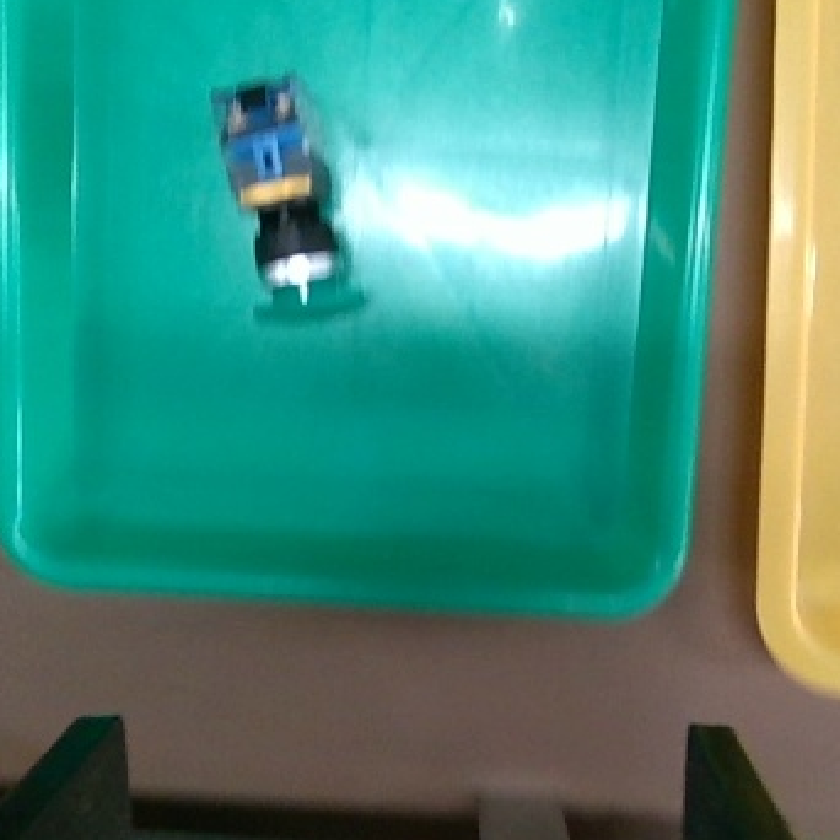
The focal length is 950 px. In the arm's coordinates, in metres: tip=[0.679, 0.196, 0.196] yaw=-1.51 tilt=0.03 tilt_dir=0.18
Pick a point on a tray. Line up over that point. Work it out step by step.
Tray: at (497, 472)
Spot straight below the gripper: (446, 512)
Offset right in the picture ≈ 0.020 m
Offset up in the picture ≈ 0.015 m
Picture right, in the arm's axes = (cos(yaw), sin(yaw)) = (cos(-1.51), sin(-1.51)) = (0.061, -0.998)
Picture up, in the arm's axes = (-sin(yaw), cos(yaw)) = (0.998, 0.061)
Move = offset right × picture right + offset up × picture up = 0.020 × (0.061, -0.998) + 0.015 × (0.998, 0.061) = (0.016, -0.019) m
Target = tip + move = (0.679, 0.196) + (0.016, -0.019) = (0.695, 0.177) m
Length of the move = √(0.016² + (-0.019)²) = 0.025 m
Lined up to begin with (within 0.02 m)? 0.025 ≥ 0.02, so no
